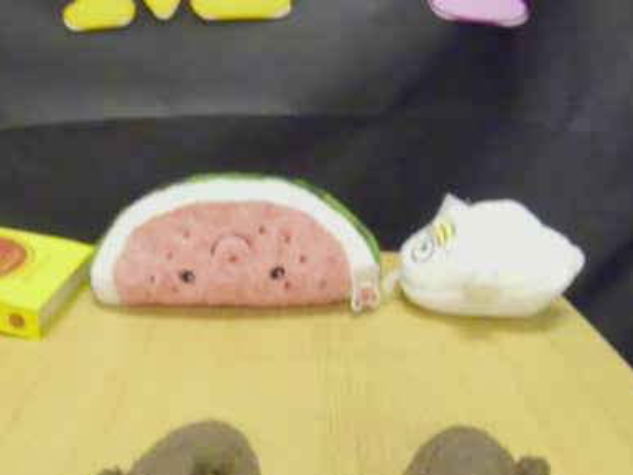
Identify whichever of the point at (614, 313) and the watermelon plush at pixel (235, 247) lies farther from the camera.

point at (614, 313)

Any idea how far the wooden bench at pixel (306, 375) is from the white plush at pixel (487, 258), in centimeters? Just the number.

23

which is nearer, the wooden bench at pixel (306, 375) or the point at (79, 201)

wooden bench at pixel (306, 375)

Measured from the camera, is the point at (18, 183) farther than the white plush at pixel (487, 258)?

Yep.

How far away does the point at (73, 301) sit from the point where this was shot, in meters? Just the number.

0.57

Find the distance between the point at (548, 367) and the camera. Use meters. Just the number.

0.48

